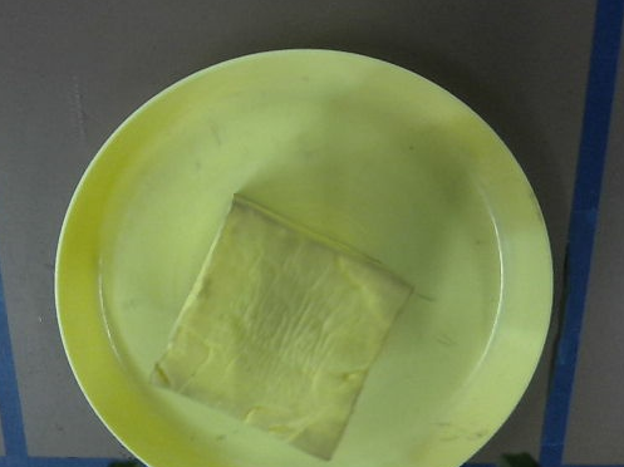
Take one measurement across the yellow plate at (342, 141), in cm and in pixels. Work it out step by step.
Real span ~ 18.9 cm
Edges: (57, 283), (551, 283)
Span in the image = 551 - 57 = 494 px
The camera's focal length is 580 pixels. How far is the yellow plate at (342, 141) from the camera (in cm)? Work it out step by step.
Distance = focal length * real span / span in the image = 580 * 18.9 / 494 = 22.2 cm
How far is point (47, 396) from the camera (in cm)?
25.8
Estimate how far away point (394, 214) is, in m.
0.226
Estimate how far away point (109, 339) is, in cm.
24.2
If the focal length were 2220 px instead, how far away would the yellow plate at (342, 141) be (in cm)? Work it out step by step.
Distance = focal length * real span / span in the image = 2220 * 18.9 / 494 = 84.9 cm
